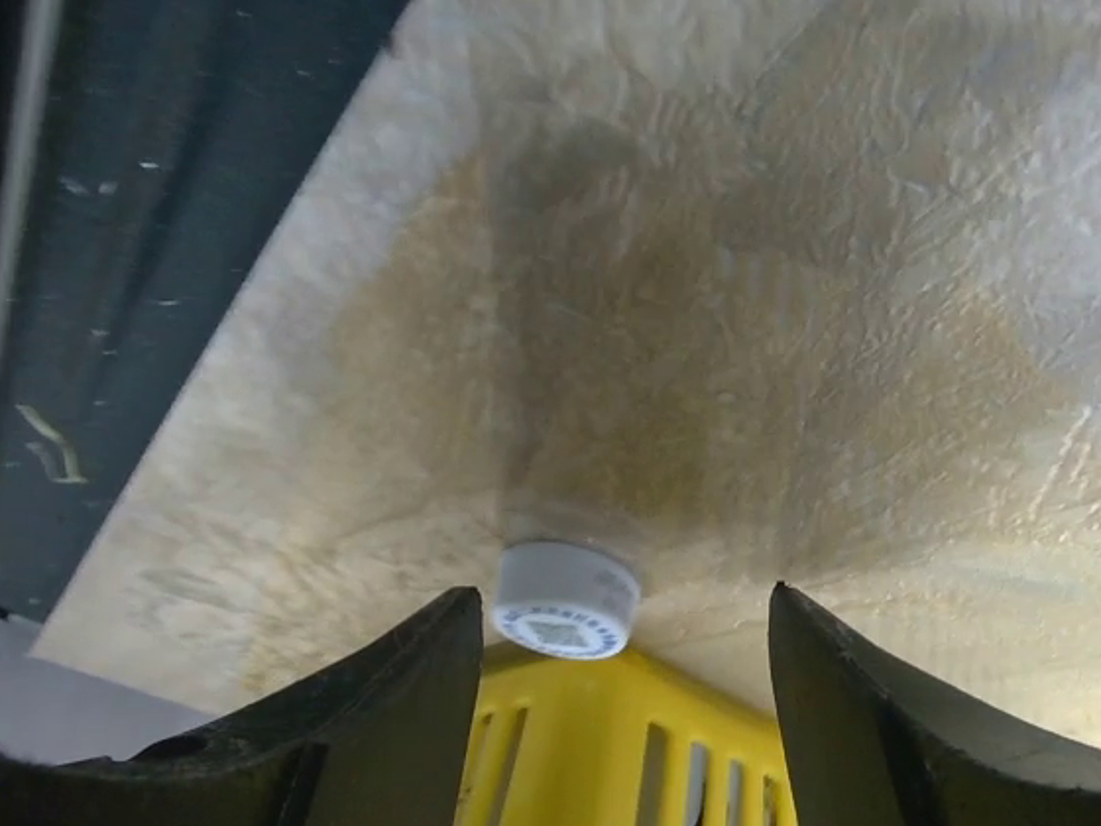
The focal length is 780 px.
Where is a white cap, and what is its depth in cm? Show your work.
Location: (565, 604)
Edges: (500, 587), (633, 614)
Span in the image = √((633 - 500)² + (614 - 587)²) = 136 px
Physical span ≈ 2.7 cm
Distance = focal length × physical span / span in the image = 780 × 2.7 / 136 = 15.5 cm
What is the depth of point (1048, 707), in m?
0.20
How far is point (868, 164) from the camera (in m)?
0.08
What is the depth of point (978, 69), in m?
0.07
